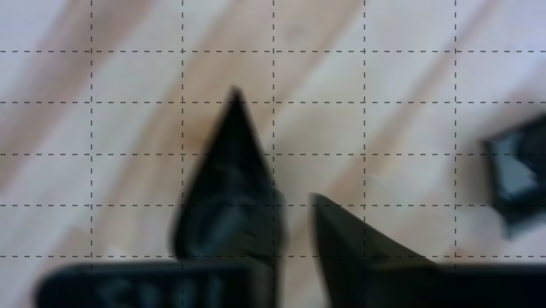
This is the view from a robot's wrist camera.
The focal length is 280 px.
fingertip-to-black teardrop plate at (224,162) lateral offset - Left 35mm
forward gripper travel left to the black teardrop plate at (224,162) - 27mm
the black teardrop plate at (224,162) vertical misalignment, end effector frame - Up 7mm
